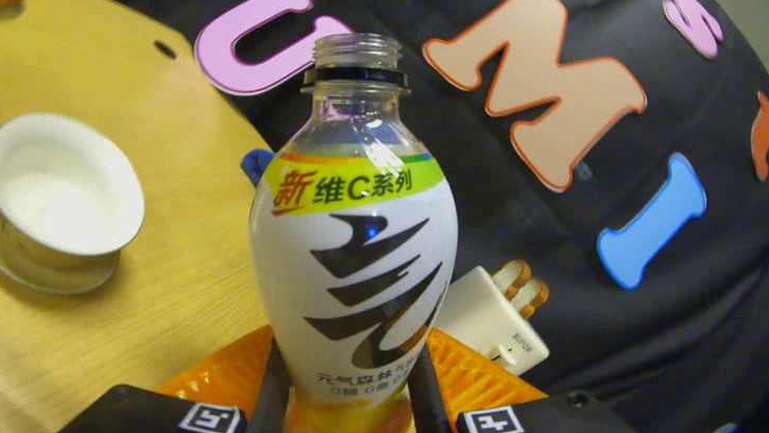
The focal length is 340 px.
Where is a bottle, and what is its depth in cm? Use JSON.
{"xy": [353, 223], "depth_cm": 7.6}
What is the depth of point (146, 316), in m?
0.186
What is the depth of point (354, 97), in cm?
9.1
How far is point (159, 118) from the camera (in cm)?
39.8
